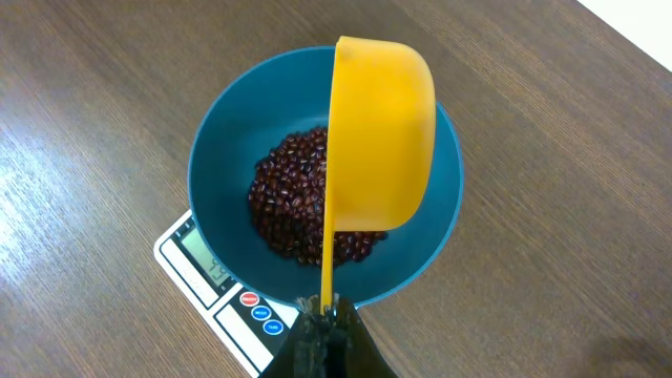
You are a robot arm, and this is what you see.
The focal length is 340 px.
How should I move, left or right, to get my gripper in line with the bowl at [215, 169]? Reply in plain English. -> The bowl at [215, 169] lies to the gripper's left.
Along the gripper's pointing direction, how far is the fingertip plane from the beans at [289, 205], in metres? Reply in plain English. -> For the fingertips to be even with the beans at [289, 205], the arm must advance 0.159 metres.
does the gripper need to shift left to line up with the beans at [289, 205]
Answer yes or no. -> yes
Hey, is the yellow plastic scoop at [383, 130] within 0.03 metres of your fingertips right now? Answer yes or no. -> no
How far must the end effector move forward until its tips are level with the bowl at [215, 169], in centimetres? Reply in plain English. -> Moving straight along its axis, the tool tip reaches the level of the bowl at [215, 169] after 14.3 centimetres.
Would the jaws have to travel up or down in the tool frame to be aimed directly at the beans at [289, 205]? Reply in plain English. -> For pointing at the beans at [289, 205], the required vertical shift in the end effector's frame is down.
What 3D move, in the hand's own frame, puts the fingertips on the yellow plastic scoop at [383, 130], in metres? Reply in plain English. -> Measured from the fingertips in the gripper frame, the yellow plastic scoop at [383, 130] lies 0.015 metres right, 0.045 metres up and 0.026 metres forward.
